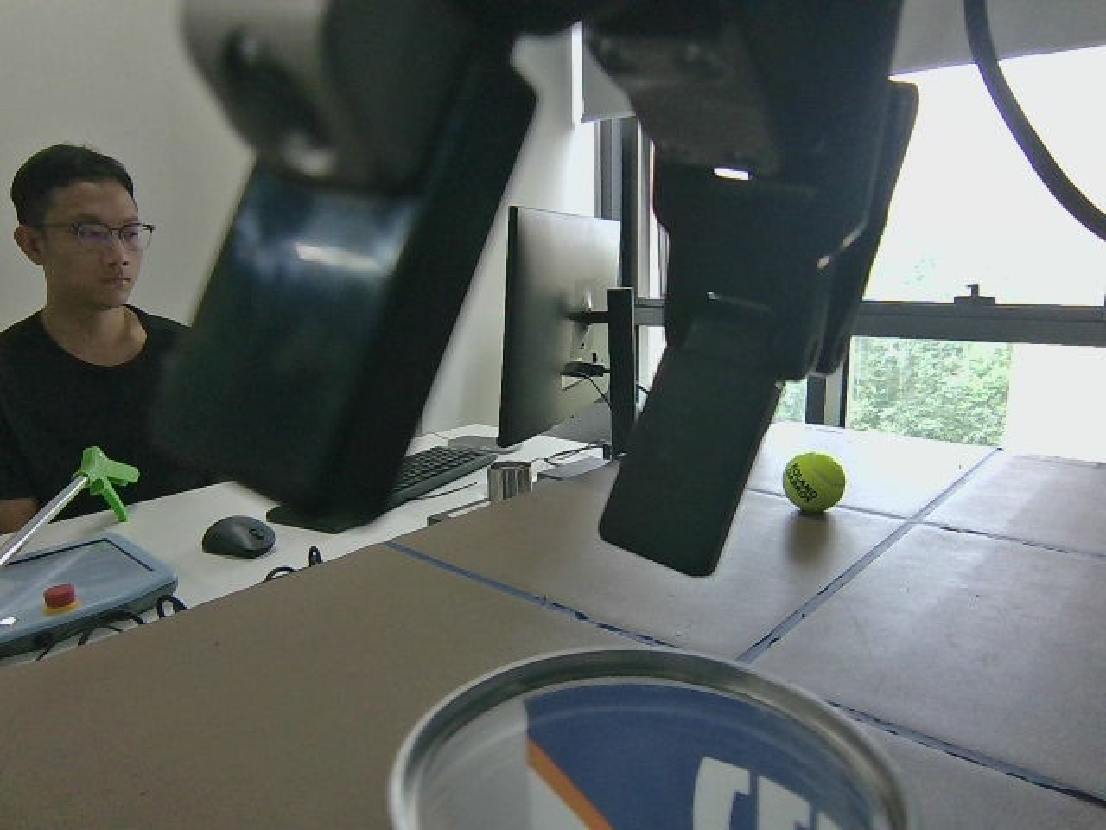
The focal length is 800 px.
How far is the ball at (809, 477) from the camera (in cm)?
85.2
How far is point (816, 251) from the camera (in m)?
0.203
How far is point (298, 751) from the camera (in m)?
0.481
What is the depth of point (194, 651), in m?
0.606
